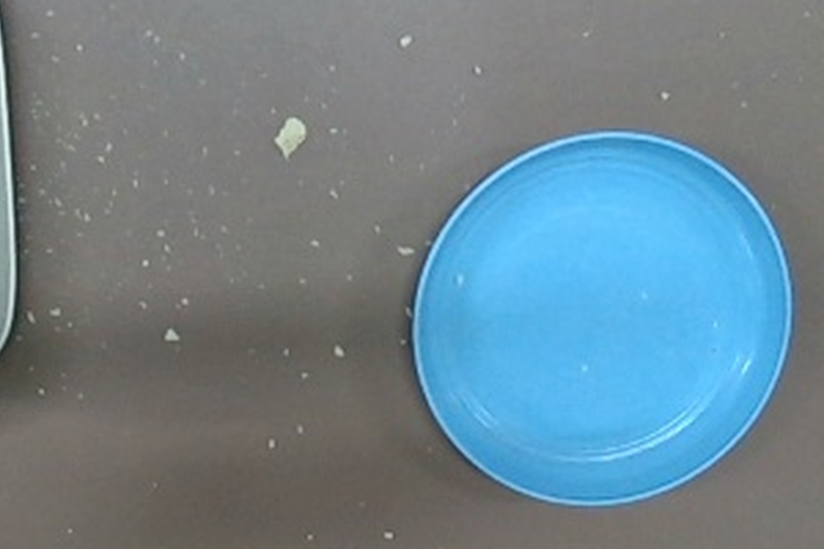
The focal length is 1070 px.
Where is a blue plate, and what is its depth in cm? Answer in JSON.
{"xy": [605, 289], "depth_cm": 57.0}
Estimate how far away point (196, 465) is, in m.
0.584
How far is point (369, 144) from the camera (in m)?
0.552
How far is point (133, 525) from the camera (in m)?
0.590
